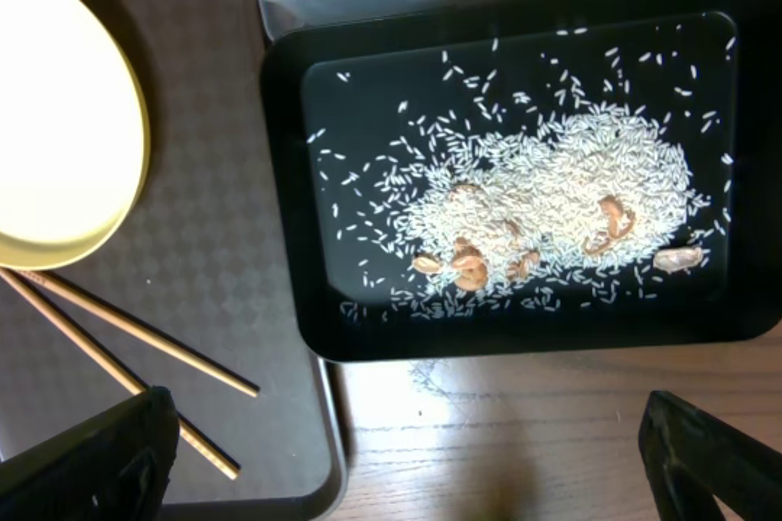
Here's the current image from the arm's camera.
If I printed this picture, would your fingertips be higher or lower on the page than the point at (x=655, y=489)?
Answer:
In the picture, the fingertips appear higher than the point at (x=655, y=489).
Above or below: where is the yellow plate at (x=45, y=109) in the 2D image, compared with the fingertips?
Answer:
In the 2D image, the yellow plate at (x=45, y=109) is above the fingertips.
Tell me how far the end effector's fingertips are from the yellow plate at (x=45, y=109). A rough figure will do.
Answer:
Right now, the yellow plate at (x=45, y=109) is 34 cm from the gripper tips.
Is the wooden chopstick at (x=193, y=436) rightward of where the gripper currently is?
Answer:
No
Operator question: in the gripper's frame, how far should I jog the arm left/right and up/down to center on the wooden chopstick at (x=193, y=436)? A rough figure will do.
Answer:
The sideways and vertical offset from the gripper's axis to the wooden chopstick at (x=193, y=436) is 16 cm to the left and 19 cm down.
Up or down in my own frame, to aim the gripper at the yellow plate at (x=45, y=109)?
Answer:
For pointing at the yellow plate at (x=45, y=109), the required vertical shift in the end effector's frame is up.
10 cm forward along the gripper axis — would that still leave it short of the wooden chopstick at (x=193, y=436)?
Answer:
Yes
